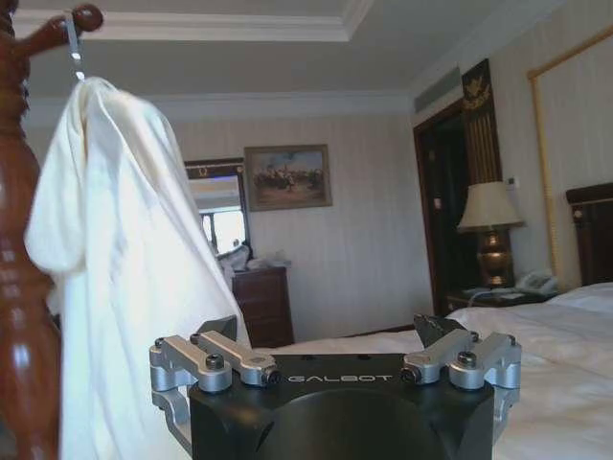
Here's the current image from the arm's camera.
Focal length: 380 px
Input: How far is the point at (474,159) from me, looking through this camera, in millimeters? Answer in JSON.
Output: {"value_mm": 3064}
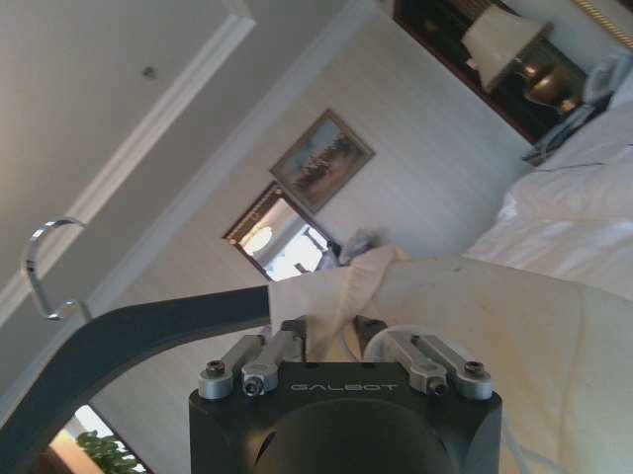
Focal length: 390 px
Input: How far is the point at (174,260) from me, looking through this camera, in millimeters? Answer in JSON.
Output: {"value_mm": 3949}
